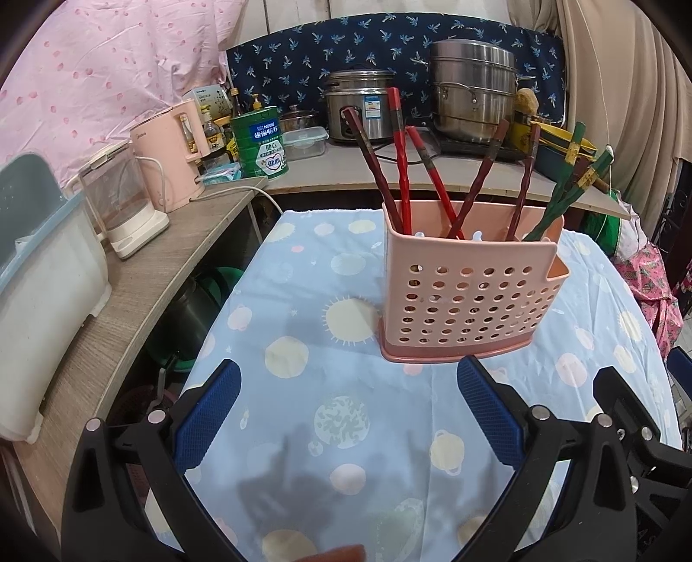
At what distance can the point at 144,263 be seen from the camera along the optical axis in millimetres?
369

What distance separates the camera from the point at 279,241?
1.409 feet

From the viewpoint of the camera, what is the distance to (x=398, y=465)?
0.18 m

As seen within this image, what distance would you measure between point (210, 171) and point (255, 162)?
0.21 metres

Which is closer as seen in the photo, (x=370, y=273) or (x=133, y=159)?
(x=370, y=273)

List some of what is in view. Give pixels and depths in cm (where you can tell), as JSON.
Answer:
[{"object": "pink kettle", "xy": [171, 157], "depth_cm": 46.0}, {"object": "blue patterned tablecloth", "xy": [328, 311], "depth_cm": 31.1}, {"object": "steel steamer pot", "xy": [473, 88], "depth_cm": 51.2}, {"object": "white bin", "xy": [43, 268]}, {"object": "rice cooker", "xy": [358, 108]}, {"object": "green tin", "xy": [259, 143], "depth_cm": 56.2}]

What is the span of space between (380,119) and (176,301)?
2.480ft

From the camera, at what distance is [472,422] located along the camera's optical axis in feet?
0.66

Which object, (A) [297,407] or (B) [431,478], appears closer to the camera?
(B) [431,478]

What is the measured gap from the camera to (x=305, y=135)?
2.356 ft

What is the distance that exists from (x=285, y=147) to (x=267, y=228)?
246 millimetres

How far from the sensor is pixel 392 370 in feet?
0.83

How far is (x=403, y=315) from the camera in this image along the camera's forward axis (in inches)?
8.60

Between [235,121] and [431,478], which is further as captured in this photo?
[235,121]

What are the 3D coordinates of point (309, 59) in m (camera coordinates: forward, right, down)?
(0.791, -0.151, -0.892)

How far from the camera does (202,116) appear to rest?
680 millimetres

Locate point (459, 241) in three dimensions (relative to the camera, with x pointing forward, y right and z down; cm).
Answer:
(16.1, 7.3, -2.5)

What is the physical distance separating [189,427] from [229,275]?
26.62 inches
